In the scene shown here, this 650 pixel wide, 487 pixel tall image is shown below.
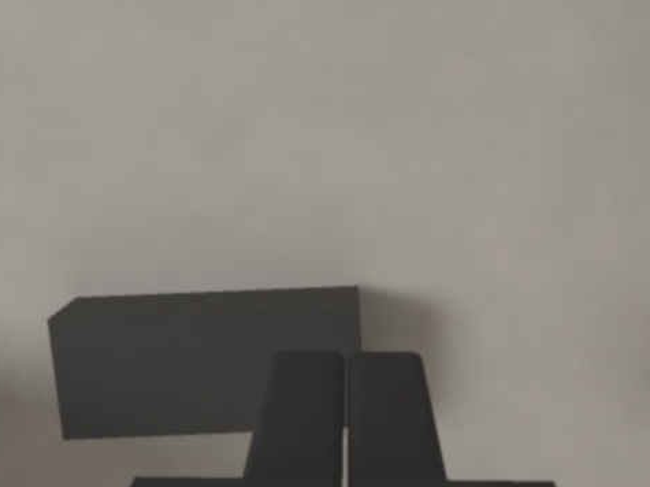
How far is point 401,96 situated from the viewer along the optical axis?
0.674 ft

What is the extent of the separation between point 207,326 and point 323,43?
0.084 metres

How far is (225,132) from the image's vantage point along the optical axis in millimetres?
209

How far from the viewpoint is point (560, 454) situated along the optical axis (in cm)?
22.6

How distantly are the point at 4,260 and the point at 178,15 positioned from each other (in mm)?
88

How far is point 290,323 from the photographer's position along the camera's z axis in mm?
196

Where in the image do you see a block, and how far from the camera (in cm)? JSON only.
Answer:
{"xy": [186, 356], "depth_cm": 19.8}

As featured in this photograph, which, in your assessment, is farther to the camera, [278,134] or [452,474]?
[452,474]

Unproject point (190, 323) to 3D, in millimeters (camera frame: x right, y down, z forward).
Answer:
(-36, 21, 197)

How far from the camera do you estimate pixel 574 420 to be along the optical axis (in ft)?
0.735

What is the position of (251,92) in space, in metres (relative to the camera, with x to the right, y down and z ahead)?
(-0.021, -0.043, 0.206)

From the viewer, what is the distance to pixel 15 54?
0.676 feet

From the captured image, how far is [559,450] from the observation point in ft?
0.742

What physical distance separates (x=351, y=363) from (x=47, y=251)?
126 millimetres

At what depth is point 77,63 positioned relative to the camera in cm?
20.6
